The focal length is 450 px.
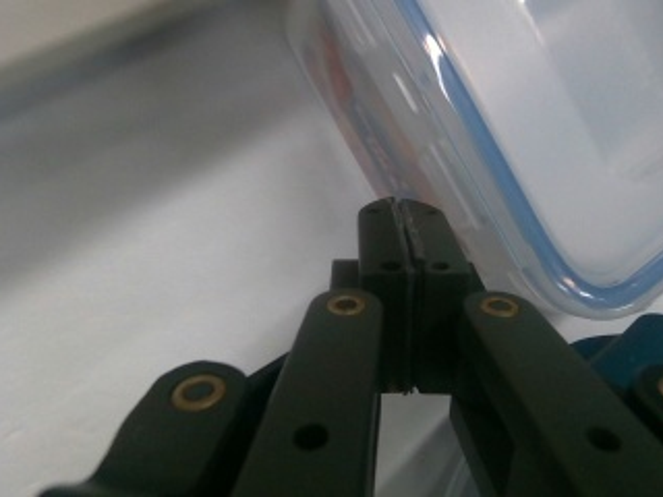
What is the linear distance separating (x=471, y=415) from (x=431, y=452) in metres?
0.076

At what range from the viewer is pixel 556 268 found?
0.266 ft

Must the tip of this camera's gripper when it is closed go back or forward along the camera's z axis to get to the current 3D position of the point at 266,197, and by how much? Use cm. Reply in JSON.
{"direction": "forward", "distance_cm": 3.3}

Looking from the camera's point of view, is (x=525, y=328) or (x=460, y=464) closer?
(x=525, y=328)

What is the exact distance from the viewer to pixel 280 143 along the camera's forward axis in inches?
5.65

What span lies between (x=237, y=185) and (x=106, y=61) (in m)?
0.050

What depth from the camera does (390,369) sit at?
0.084 m

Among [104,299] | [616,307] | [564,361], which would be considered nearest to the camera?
[564,361]

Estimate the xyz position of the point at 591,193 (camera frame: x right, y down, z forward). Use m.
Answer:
(0.052, -0.011, 0.086)

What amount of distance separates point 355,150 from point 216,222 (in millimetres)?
50

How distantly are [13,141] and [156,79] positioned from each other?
41 mm

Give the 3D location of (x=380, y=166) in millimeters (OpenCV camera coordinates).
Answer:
(15, -25, 140)

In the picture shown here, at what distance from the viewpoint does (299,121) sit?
0.146m

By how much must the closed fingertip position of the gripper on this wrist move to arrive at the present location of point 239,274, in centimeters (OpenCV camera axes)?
(-4.0, 1.2, 2.8)

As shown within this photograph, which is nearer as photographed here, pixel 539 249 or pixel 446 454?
pixel 539 249

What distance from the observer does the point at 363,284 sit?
0.083 meters

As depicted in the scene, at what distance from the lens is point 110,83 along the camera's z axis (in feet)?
0.438

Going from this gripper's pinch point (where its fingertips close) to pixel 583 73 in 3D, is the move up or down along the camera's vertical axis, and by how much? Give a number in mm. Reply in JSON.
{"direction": "up", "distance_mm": 32}

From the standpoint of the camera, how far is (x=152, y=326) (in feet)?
0.420

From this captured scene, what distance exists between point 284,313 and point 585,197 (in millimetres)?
87

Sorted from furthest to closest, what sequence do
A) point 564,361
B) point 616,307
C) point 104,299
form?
1. point 104,299
2. point 616,307
3. point 564,361

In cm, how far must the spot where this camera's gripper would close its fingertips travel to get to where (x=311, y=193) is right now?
4.4

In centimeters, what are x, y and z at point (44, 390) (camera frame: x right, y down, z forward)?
(-7.3, 3.6, 12.0)

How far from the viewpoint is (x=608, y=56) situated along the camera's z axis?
0.298 ft

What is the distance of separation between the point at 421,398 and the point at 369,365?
8.9cm

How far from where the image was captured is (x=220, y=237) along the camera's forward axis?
13.5 centimetres

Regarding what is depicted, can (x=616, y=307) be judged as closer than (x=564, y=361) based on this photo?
No
